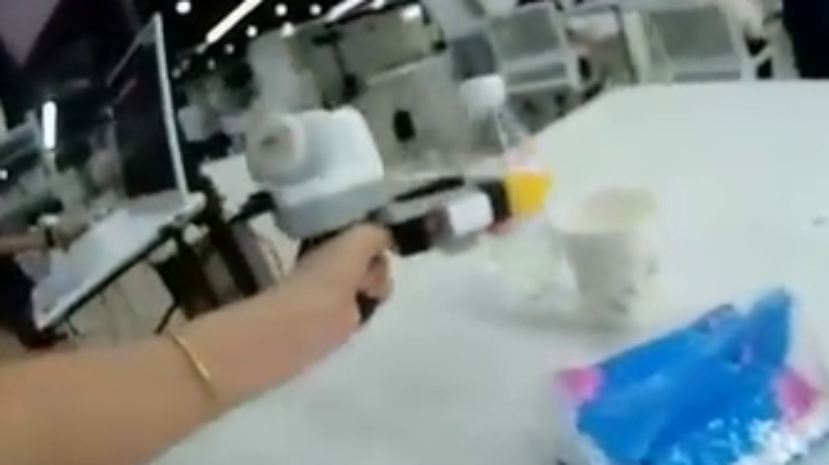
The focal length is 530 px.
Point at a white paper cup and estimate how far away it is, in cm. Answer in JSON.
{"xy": [605, 236], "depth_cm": 31.1}
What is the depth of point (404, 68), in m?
4.669
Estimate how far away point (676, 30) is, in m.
2.015
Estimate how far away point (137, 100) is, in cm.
59.0
